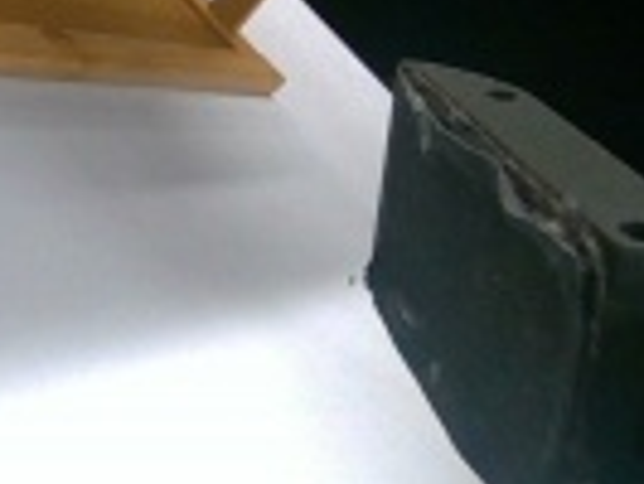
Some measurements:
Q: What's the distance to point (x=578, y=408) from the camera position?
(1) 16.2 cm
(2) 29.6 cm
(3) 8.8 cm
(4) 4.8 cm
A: (3) 8.8 cm
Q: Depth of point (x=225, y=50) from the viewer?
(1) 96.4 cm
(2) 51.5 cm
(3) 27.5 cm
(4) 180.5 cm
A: (2) 51.5 cm
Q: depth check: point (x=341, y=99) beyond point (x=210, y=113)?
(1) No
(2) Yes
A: (2) Yes
